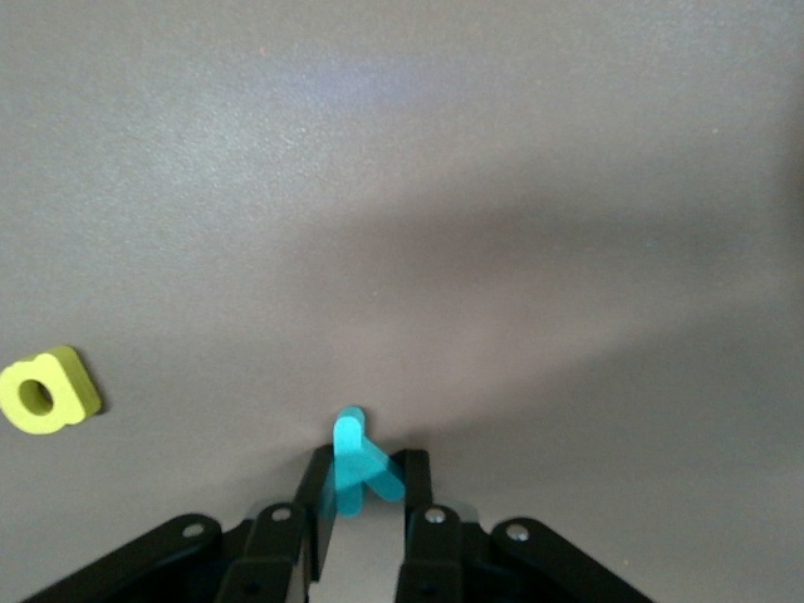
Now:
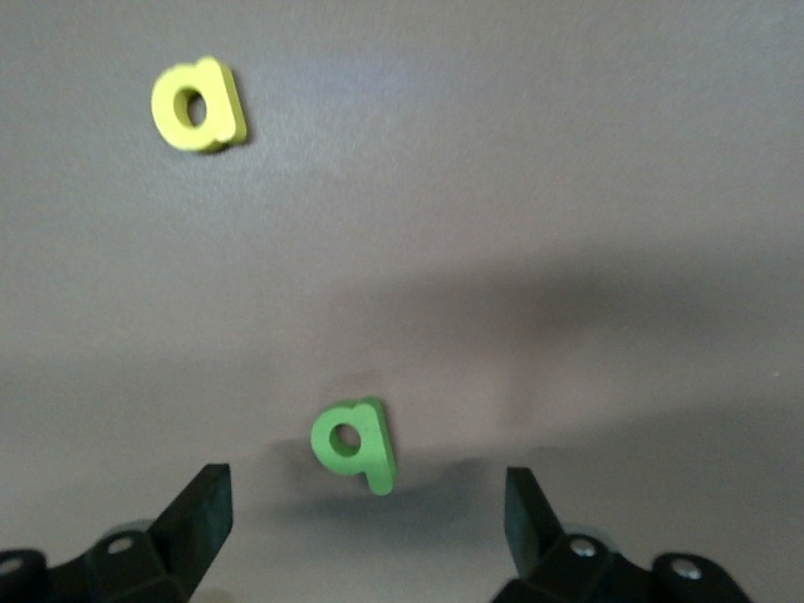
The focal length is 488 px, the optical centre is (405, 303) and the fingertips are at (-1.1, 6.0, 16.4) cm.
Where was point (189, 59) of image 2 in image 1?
[26, 354]
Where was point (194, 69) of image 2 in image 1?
[32, 363]
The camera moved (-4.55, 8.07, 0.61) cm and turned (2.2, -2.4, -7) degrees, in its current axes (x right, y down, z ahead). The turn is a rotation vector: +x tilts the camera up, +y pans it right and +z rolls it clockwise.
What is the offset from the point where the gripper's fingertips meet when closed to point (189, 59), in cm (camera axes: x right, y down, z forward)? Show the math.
Same point in image 1: (26, 354)
Lens distortion: small
Corrected for the turn = (26, 354) rotated by (-2.2, 2.4, 7) degrees = (52, 327)
Parallax in y = 327 - 59 = 268 px
Pixels from centre = 327 - 303 = 24 px
Depth = (focal length * move down - pixels from centre * move ahead) / parallax = (488 * 8.07 - 24 * 0.61) / 268 = (3938.16 - 14.64) / 268 = 3923.52 / 268 = 14.6 cm
Right of the camera = (x - centre x) * depth / focal length = (189 - 405) * 14.6 / 488 = -6.5 cm
Down from the camera = (y - centre y) * depth / focal length = (59 - 303) * 14.6 / 488 = -7.3 cm
Offset = (right, down, depth) - fingertips = (-6.5, -7.3, 14.6) - (-1.1, 6.0, 16.4) = (-5.4, -13.3, -1.8) cm
Between the fingers? no
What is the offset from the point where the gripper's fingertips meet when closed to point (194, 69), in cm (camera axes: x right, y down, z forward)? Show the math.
Same point in image 1: (32, 363)
Lens distortion: small
Corrected for the turn = (32, 363) rotated by (-2.2, 2.4, 7) degrees = (57, 336)
Parallax in y = 336 - 69 = 267 px
Pixels from centre = 336 - 303 = 33 px
Depth = (focal length * move down - pixels from centre * move ahead) / parallax = (488 * 8.07 - 33 * 0.61) / 267 = (3938.16 - 20.13) / 267 = 3918.03 / 267 = 14.7 cm
Right of the camera = (x - centre x) * depth / focal length = (194 - 405) * 14.7 / 488 = -6.4 cm
Down from the camera = (y - centre y) * depth / focal length = (69 - 303) * 14.7 / 488 = -7.0 cm
Offset = (right, down, depth) - fingertips = (-6.4, -7.0, 14.7) - (-1.1, 6.0, 16.4) = (-5.3, -13.0, -1.7) cm
Between the fingers? no
